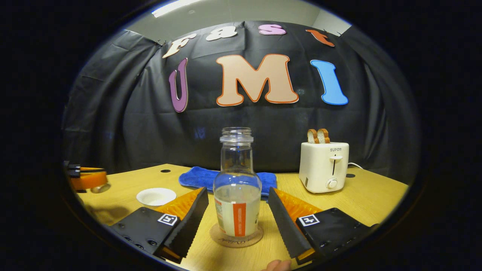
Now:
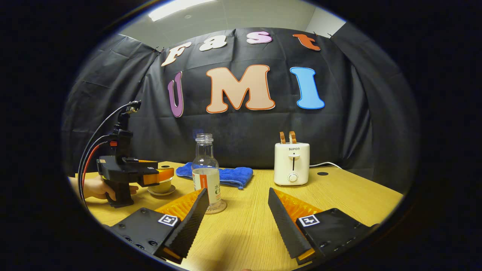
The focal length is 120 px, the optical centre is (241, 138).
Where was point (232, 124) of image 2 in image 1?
[249, 120]
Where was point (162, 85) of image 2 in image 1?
[163, 77]
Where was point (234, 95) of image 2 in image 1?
[250, 86]
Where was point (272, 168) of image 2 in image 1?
[294, 171]
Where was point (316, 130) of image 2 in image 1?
[341, 128]
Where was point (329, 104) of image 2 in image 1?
[352, 100]
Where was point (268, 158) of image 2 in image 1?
[290, 159]
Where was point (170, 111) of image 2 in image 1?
[171, 106]
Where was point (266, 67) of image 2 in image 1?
[286, 57]
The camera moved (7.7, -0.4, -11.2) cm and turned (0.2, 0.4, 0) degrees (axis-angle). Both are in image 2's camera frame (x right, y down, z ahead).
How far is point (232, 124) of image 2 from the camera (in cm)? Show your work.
In image 1: (249, 120)
Lens distortion: small
Corrected for the turn = (249, 120) rotated by (-0.2, -0.4, 0) degrees = (248, 120)
Disparity in x = 248 - 232 = 16 px
Pixels from centre = 248 - 241 = 7 px
Depth = (focal length * move right - pixels from centre * move ahead) / disparity = (120 * 7.7 - 7 * (-11.2)) / 16 = (924 - (-78.4)) / 16 = 1002.4 / 16 = 62.6 cm
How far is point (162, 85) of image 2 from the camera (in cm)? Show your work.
In image 1: (163, 77)
Lens distortion: too large to triangulate
Depth by eye: about 69.0 cm
